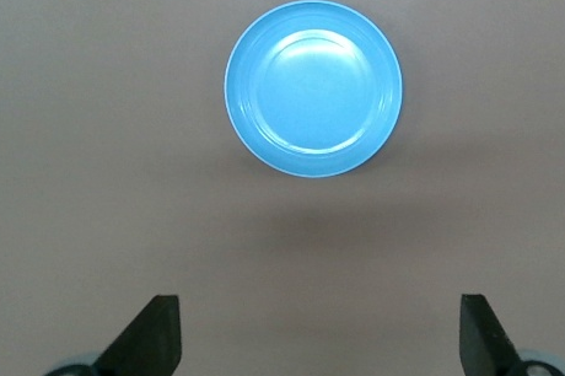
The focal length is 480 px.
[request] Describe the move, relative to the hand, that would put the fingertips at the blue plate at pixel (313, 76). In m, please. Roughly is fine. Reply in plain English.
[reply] Looks like 0.03 m left, 0.08 m up and 0.39 m forward.
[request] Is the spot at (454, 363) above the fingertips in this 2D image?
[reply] No.
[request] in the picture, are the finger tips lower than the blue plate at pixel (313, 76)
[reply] Yes.
